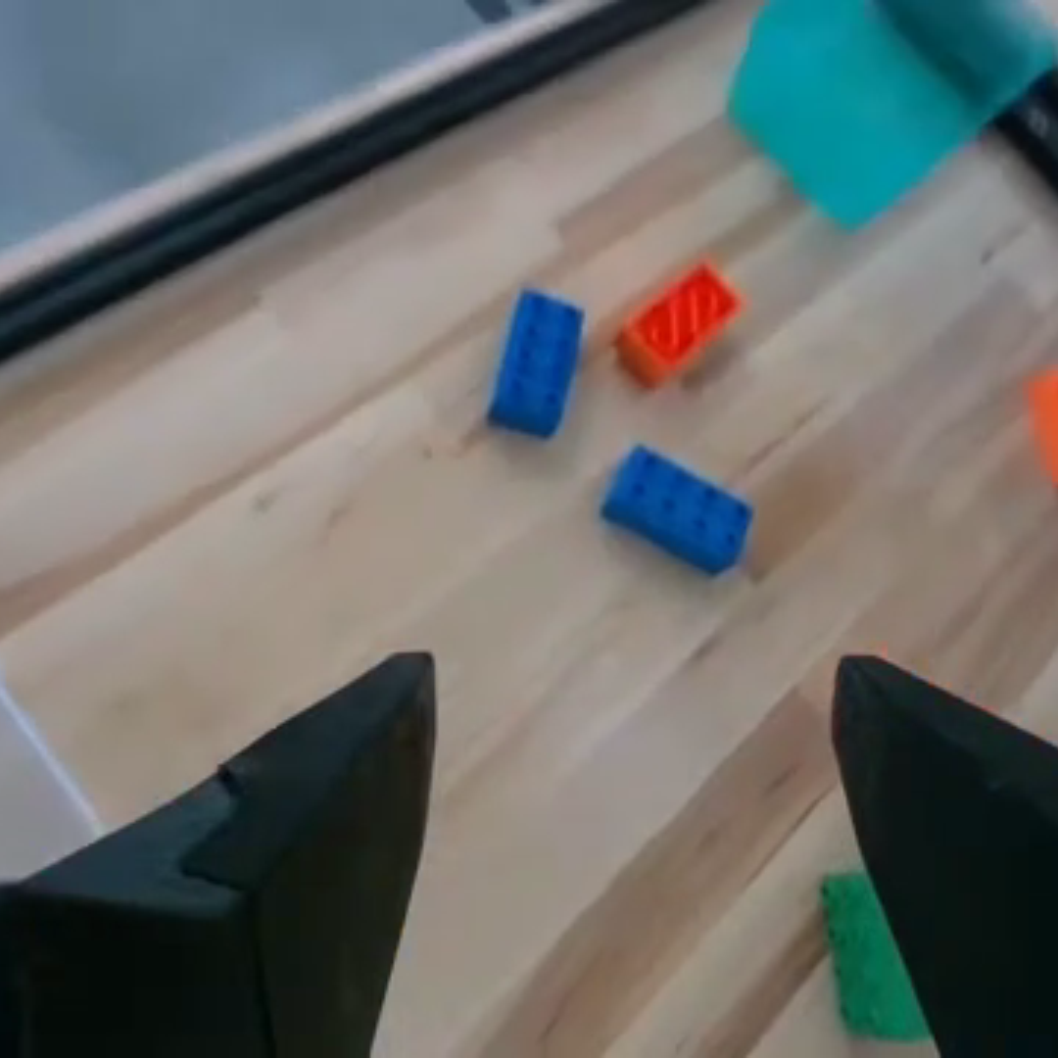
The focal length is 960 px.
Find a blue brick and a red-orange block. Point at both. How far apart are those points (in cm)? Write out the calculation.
Blue brick: at (665, 504), depth: about 42.5 cm
Red-orange block: at (671, 327), depth: about 45.8 cm
Difference across the image: about 8.6 cm
Depth difference = 45.8 - 42.5 = 3.3 cm
Total distance = sqrt(difference across the image^2 + depth difference^2) = sqrt(8.6^2 + 3.3^2) = 9.2 cm
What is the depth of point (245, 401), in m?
0.40
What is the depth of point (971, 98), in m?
0.60
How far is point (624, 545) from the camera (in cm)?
43.4
